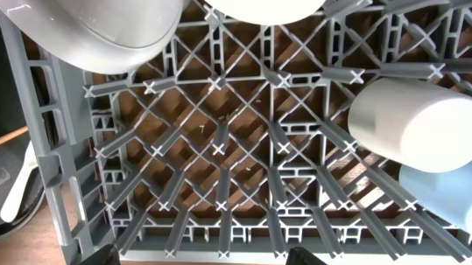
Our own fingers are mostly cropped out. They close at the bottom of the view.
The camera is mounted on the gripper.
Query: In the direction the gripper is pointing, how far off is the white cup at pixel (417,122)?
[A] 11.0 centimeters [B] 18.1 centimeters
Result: A
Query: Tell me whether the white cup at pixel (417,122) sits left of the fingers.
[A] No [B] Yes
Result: A
